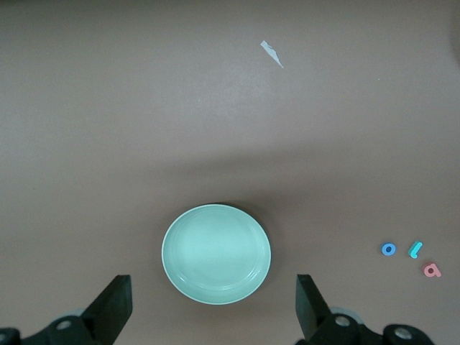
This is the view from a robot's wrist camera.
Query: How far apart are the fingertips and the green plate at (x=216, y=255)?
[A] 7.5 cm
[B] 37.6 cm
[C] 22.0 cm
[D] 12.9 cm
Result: [B]
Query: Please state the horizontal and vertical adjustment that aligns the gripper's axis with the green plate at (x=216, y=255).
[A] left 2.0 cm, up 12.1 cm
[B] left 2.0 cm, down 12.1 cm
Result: [B]
